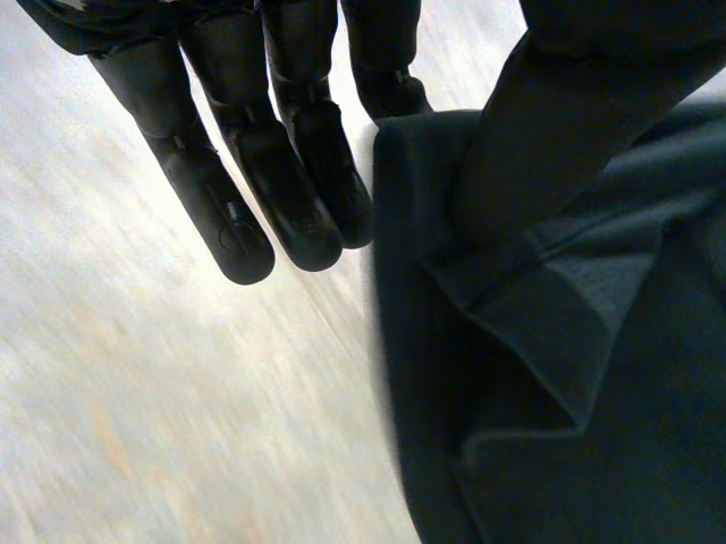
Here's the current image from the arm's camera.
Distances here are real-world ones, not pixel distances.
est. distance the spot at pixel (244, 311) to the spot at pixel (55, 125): 33.9 centimeters
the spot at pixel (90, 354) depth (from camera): 53.6 centimeters
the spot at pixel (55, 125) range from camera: 56.5 centimeters
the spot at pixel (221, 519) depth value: 53.7 centimeters
